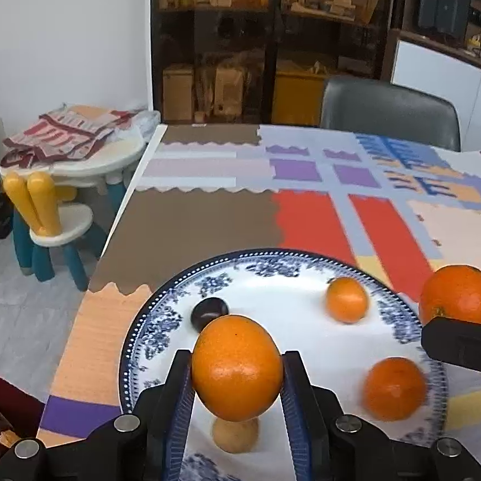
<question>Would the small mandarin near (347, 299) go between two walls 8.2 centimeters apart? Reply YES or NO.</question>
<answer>YES</answer>
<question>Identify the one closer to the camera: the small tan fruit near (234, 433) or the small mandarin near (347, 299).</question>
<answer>the small tan fruit</answer>
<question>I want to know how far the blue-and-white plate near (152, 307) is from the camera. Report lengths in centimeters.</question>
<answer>around 23 centimeters</answer>
